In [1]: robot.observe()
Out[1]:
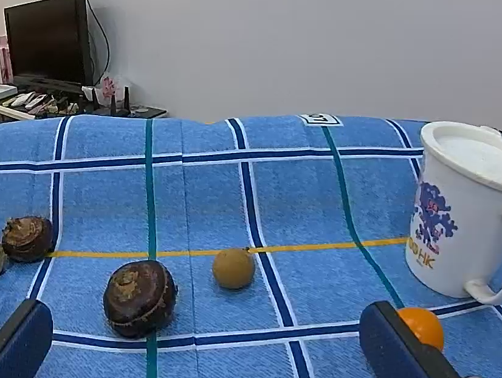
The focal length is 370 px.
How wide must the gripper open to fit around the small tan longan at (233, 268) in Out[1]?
2.7cm.
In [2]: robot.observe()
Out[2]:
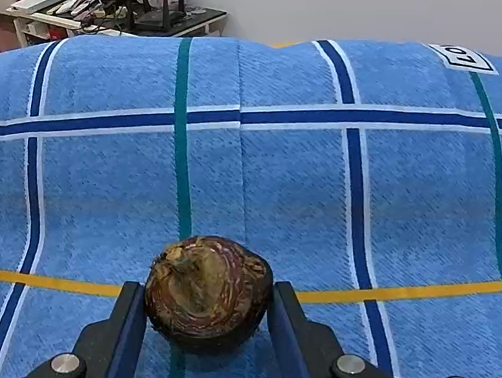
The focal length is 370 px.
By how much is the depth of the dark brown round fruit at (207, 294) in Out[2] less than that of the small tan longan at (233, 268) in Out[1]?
12.5cm.
